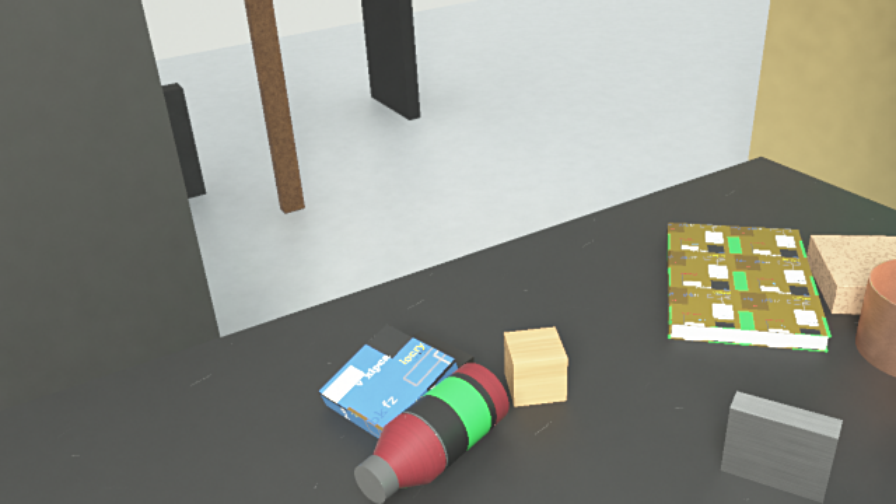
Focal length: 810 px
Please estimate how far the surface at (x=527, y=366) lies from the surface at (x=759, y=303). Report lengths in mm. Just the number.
244
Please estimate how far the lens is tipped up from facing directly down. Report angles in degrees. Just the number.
60
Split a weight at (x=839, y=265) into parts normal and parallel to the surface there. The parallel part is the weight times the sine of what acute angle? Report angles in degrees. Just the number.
0
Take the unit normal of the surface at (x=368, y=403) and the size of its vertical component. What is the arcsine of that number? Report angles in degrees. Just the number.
74
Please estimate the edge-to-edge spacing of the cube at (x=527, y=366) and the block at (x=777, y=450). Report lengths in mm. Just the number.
127
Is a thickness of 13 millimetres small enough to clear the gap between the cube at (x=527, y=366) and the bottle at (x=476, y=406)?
Yes
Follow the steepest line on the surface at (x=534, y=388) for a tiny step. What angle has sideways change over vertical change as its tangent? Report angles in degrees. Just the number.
0
